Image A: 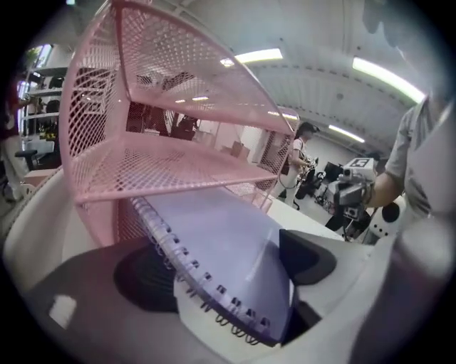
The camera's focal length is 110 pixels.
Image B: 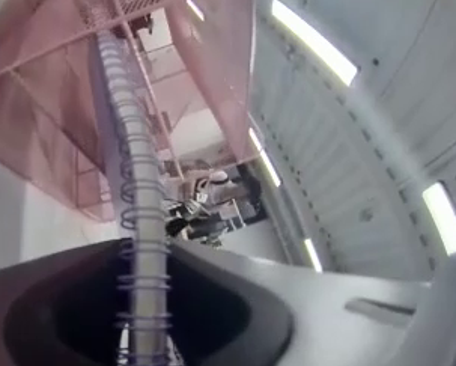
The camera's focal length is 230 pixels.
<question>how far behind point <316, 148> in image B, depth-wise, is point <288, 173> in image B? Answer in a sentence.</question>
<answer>Point <288, 173> in image B sits 98.4 centimetres further back.</answer>
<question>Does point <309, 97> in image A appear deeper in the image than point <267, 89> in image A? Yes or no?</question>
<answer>No.</answer>
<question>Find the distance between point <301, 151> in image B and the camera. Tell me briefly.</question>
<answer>About 394.7 centimetres.</answer>
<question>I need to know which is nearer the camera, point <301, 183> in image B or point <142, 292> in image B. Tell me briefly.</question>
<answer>Point <142, 292> in image B, I think.</answer>
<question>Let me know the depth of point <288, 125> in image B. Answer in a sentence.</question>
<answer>The camera is 397.6 centimetres from point <288, 125> in image B.</answer>
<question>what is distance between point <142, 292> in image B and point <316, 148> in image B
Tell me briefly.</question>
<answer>~370.9 centimetres</answer>
